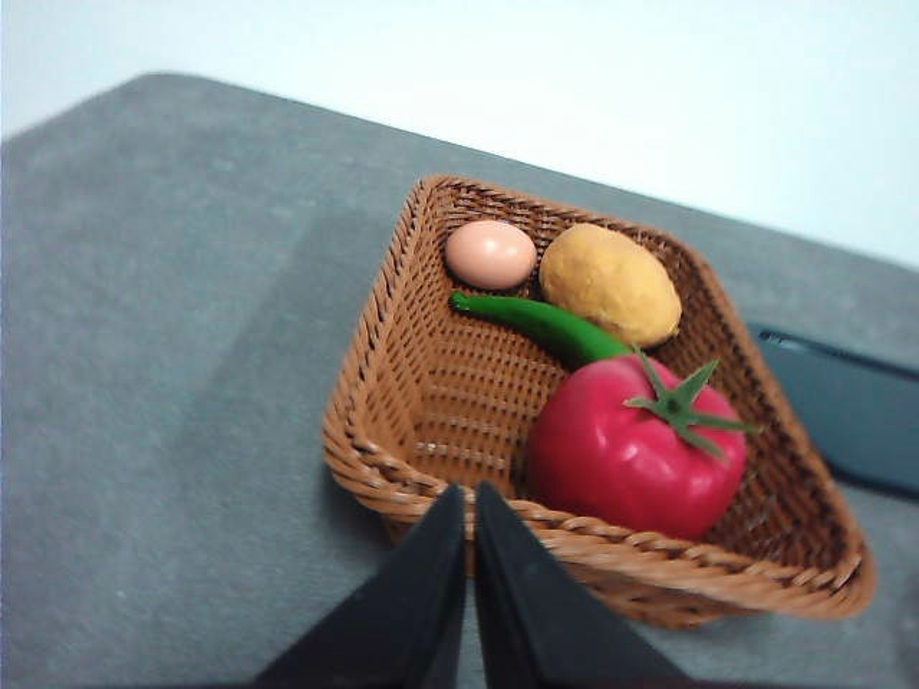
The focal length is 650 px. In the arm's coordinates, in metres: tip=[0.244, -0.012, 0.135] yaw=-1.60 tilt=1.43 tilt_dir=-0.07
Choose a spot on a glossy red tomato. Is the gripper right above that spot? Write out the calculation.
Glossy red tomato: pixel (632, 450)
Spot straight below the gripper: below the image
Gap right in the image ≈ 0.068 m
Gap up in the image ≈ 0.085 m
Image right, in the arm's axes = (cos(yaw), sin(yaw)) = (cos(-1.60), sin(-1.60)) = (-0.029, -1.000)
Image up, in the arm's axes = (-sin(yaw), cos(yaw)) = (1.000, -0.029)
Move = gap right × image right + gap up × image up = 0.068 × (-0.029, -1.000) + 0.085 × (1.000, -0.029) = (0.083, -0.070) m
Target = tip + move = (0.244, -0.012) + (0.083, -0.070) = (0.327, -0.082) m
Length of the move = √(0.083² + (-0.070)²) = 0.109 m
Lined up (within 0.02 m)? 0.109 ≥ 0.02, so no
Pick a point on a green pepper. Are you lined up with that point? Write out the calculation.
Green pepper: pixel (553, 327)
Spot straight below the gripper: below the image
Gap right in the image ≈ 0.066 m
Gap up in the image ≈ 0.230 m
Image right, in the arm's axes = (cos(yaw), sin(yaw)) = (cos(-1.60), sin(-1.60)) = (-0.029, -1.000)
Image up, in the arm's axes = (-sin(yaw), cos(yaw)) = (1.000, -0.029)
Move = gap right × image right + gap up × image up = 0.066 × (-0.029, -1.000) + 0.230 × (1.000, -0.029) = (0.228, -0.073) m
Target = tip + move = (0.244, -0.012) + (0.228, -0.073) = (0.472, -0.085) m
Length of the move = √(0.228² + (-0.073)²) = 0.239 m
Lined up (within 0.02 m)? 0.239 ≥ 0.02, so no
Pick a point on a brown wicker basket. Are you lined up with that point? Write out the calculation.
Brown wicker basket: pixel (389, 416)
Spot straight below the gripper: below the image
Gap right in the image ≈ -0.015 m
Gap up in the image ≈ 0.122 m
Image right, in the arm's axes = (cos(yaw), sin(yaw)) = (cos(-1.60), sin(-1.60)) = (-0.029, -1.000)
Image up, in the arm's axes = (-sin(yaw), cos(yaw)) = (1.000, -0.029)
Move = gap right × image right + gap up × image up = -0.015 × (-0.029, -1.000) + 0.122 × (1.000, -0.029) = (0.122, 0.011) m
Target = tip + move = (0.244, -0.012) + (0.122, 0.011) = (0.366, -0.001) m
Length of the move = √(0.122² + 0.011²) = 0.122 m
Lined up (within 0.02 m)? 0.122 ≥ 0.02, so no
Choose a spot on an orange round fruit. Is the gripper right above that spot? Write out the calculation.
Orange round fruit: pixel (610, 282)
Spot straight below the gripper: below the image
Gap right in the image ≈ 0.094 m
Gap up in the image ≈ 0.249 m
Image right, in the arm's axes = (cos(yaw), sin(yaw)) = (cos(-1.60), sin(-1.60)) = (-0.029, -1.000)
Image up, in the arm's axes = (-sin(yaw), cos(yaw)) = (1.000, -0.029)
Move = gap right × image right + gap up × image up = 0.094 × (-0.029, -1.000) + 0.249 × (1.000, -0.029) = (0.246, -0.101) m
Target = tip + move = (0.244, -0.012) + (0.246, -0.101) = (0.490, -0.113) m
Length of the move = √(0.246² + (-0.101)²) = 0.266 m
Lined up (within 0.02 m)? 0.266 ≥ 0.02, so no
